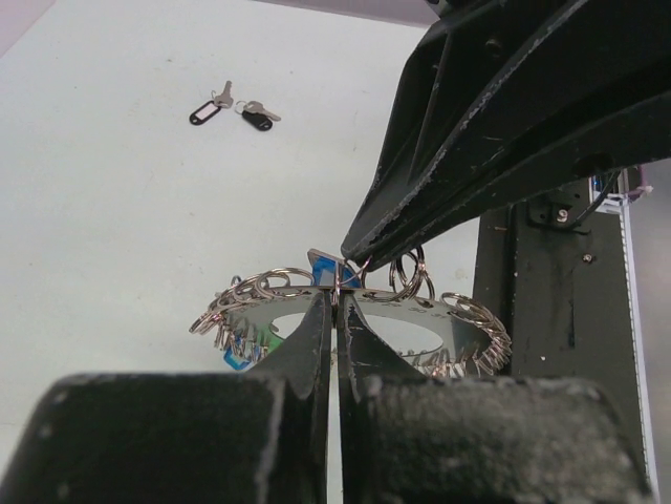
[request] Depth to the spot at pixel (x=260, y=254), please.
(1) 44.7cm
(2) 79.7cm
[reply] 1
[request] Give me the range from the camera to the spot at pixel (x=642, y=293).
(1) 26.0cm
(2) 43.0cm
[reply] 2
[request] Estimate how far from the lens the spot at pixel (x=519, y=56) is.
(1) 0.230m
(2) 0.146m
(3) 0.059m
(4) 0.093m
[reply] 4
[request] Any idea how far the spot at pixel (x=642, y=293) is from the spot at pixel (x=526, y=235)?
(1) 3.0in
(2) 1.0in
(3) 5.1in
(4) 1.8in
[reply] 3
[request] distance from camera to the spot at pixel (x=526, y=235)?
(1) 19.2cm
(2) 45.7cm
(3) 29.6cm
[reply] 2
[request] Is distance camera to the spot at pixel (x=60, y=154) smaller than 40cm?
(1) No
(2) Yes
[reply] 1
